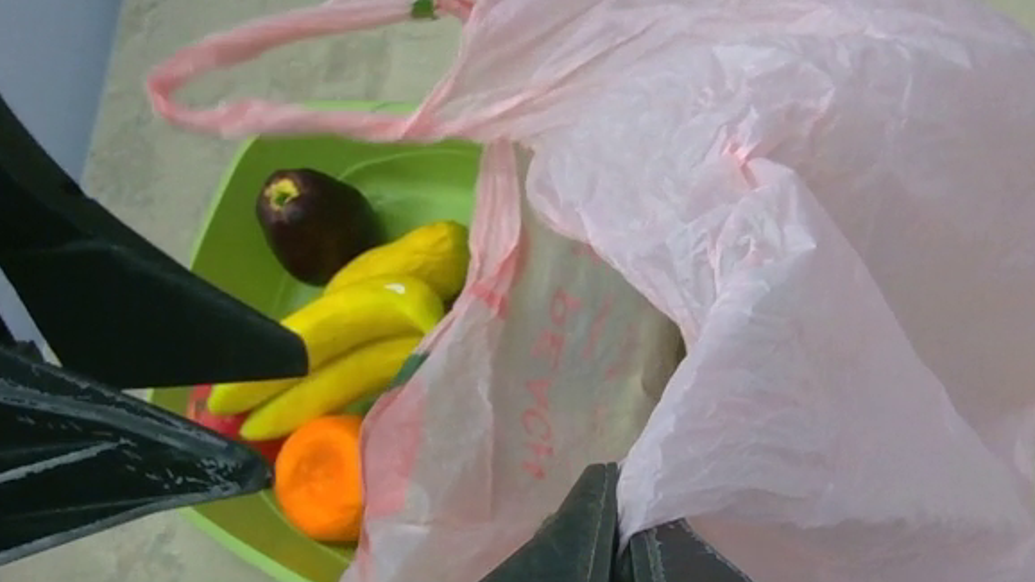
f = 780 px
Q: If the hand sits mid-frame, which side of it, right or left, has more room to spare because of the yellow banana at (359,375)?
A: right
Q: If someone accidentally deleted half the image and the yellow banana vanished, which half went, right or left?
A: left
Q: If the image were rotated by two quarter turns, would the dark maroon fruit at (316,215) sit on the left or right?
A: right
